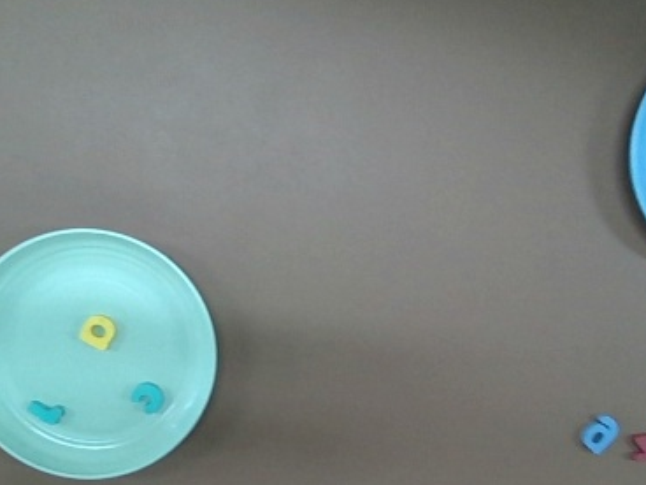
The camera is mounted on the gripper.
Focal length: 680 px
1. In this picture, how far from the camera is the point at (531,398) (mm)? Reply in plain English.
595 mm or so.
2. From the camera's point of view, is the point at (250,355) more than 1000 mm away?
no
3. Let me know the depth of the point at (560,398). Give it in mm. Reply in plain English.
Close to 600 mm.
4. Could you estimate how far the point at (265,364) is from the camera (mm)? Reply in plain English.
It's roughly 556 mm from the lens.
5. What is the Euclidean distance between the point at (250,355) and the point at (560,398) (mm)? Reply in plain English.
Estimated: 277 mm.
